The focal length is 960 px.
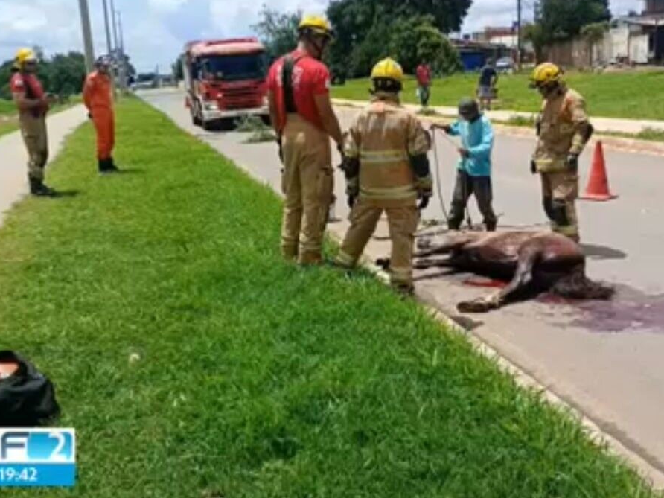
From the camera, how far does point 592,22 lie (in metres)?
69.9

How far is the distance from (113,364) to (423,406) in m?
1.90

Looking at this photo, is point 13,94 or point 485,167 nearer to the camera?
point 485,167

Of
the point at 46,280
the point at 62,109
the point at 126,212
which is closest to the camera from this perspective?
the point at 46,280

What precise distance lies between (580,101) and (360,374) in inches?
154

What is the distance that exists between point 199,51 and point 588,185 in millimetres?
20641

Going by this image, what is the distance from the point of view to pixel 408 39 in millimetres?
62889

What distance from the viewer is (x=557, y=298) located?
22.3 ft

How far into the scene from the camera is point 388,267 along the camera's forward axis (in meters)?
7.50

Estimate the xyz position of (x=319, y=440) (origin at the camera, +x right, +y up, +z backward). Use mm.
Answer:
(-52, -813, -4083)

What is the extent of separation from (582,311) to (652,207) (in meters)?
4.69

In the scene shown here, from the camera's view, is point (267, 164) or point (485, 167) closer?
point (485, 167)

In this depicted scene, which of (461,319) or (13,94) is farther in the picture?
(13,94)

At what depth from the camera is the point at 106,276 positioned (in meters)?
7.70

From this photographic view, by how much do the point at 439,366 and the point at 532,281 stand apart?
2127 millimetres

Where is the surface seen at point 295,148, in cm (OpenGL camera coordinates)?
(-27, 76, -729)

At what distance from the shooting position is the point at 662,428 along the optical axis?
4.37 metres

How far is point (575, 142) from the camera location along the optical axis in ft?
25.1

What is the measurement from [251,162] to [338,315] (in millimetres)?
12575

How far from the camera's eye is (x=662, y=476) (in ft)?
12.4

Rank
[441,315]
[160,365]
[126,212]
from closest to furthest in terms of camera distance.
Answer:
[160,365] → [441,315] → [126,212]

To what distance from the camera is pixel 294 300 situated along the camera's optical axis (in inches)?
253

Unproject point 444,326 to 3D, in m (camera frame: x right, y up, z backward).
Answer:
(0.69, -0.47, -5.82)
